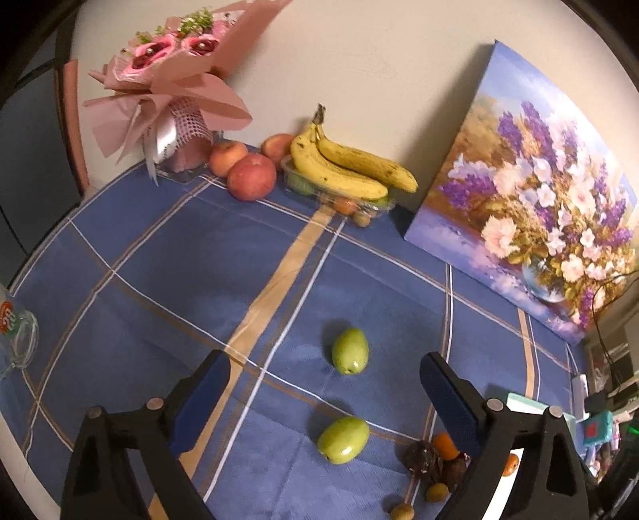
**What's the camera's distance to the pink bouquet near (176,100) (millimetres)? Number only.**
214

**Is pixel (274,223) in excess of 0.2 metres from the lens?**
yep

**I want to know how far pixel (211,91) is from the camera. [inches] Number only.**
8.2

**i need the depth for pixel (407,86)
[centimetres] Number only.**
28.7

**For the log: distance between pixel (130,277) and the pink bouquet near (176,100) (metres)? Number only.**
0.238

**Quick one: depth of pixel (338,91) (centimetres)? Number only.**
32.6

